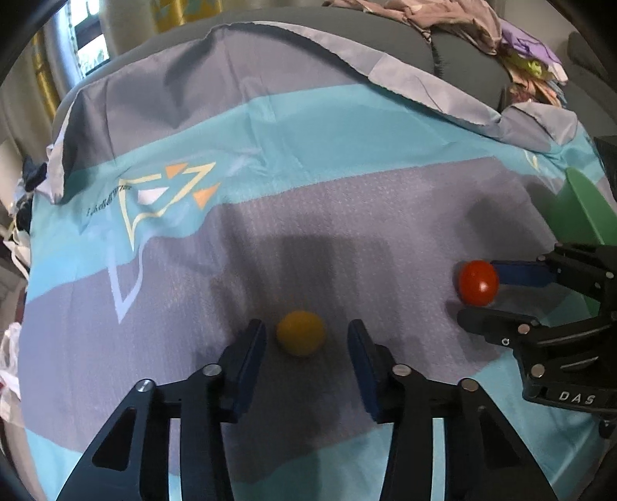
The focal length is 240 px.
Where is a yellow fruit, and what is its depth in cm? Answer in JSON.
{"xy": [301, 333], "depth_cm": 11.8}
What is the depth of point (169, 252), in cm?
14.3
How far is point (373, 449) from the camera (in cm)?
9.8
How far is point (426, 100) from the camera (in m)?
0.278
